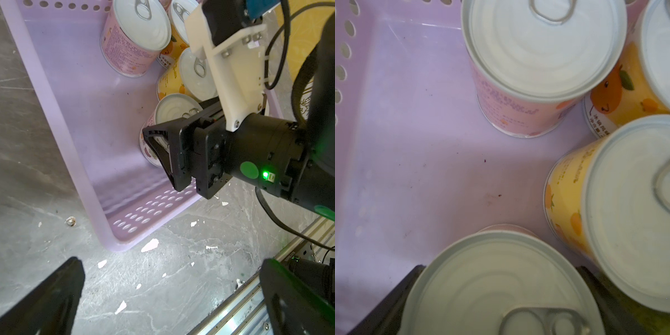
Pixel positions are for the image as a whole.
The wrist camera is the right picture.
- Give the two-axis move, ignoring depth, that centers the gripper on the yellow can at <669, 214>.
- right 7.3cm and up 3.6cm
